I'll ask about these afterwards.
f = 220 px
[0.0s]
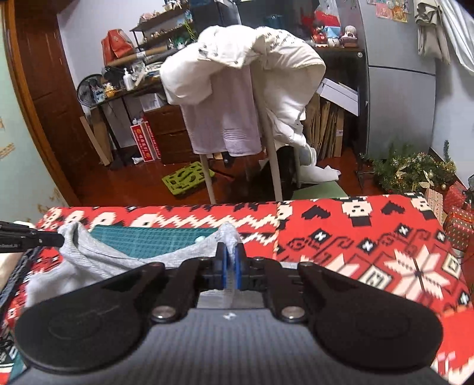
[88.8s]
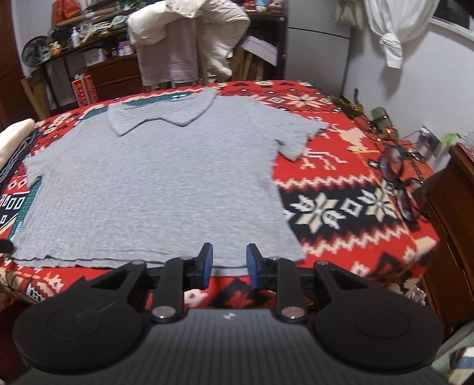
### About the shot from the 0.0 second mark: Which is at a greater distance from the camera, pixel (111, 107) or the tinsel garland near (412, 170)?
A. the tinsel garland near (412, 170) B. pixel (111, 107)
B. pixel (111, 107)

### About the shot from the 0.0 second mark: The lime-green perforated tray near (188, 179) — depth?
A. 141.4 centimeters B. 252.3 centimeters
A. 141.4 centimeters

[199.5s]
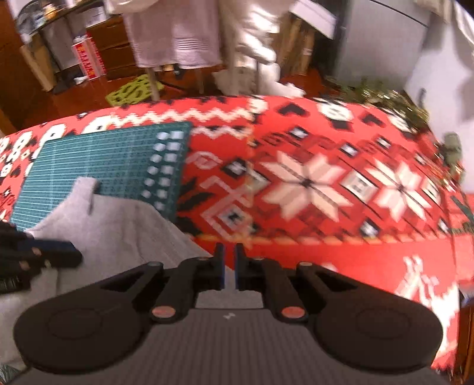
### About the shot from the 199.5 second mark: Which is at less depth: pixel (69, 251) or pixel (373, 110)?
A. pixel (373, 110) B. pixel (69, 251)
B. pixel (69, 251)

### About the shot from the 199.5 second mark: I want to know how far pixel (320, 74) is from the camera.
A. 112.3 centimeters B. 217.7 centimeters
A. 112.3 centimeters

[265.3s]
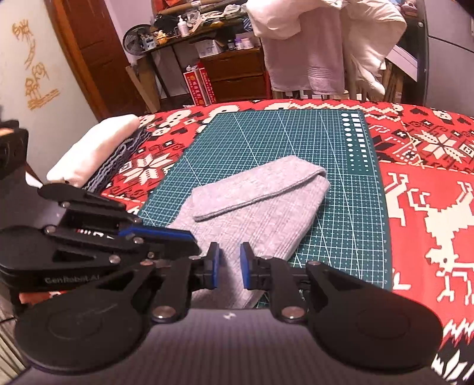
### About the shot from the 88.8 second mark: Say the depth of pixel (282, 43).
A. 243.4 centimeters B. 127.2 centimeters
B. 127.2 centimeters

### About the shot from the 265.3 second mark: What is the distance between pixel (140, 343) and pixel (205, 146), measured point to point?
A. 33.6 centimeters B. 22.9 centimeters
A. 33.6 centimeters

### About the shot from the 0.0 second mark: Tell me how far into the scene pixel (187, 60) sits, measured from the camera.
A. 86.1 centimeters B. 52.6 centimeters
B. 52.6 centimeters

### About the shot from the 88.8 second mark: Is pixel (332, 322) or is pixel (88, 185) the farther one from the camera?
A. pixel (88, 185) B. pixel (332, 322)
A. pixel (88, 185)

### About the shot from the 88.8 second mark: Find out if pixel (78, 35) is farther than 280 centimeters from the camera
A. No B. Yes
A. No

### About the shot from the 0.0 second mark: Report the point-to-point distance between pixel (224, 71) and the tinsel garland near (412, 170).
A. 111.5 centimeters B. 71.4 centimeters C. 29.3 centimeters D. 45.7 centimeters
A. 111.5 centimeters

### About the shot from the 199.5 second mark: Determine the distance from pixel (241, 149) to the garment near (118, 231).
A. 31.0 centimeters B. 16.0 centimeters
B. 16.0 centimeters

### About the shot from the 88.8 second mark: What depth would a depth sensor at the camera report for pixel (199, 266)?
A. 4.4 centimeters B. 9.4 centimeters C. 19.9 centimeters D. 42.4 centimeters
B. 9.4 centimeters

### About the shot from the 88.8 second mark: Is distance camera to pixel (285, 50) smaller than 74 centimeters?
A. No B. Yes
A. No

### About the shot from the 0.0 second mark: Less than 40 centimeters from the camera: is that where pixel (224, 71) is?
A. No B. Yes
A. No

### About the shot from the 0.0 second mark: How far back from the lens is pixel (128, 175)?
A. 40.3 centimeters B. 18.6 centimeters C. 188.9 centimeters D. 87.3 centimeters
C. 188.9 centimeters

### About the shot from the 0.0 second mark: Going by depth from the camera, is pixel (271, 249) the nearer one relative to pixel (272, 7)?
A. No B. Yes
B. Yes

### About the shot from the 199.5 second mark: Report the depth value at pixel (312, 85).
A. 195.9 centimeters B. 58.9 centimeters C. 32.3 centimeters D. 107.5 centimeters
D. 107.5 centimeters

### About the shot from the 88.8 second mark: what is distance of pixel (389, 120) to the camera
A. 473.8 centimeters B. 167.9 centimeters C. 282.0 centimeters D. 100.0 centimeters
D. 100.0 centimeters

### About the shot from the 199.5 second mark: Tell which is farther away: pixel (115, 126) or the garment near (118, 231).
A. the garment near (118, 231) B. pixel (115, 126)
B. pixel (115, 126)

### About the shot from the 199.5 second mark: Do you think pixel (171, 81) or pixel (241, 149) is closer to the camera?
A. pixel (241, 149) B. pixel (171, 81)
A. pixel (241, 149)

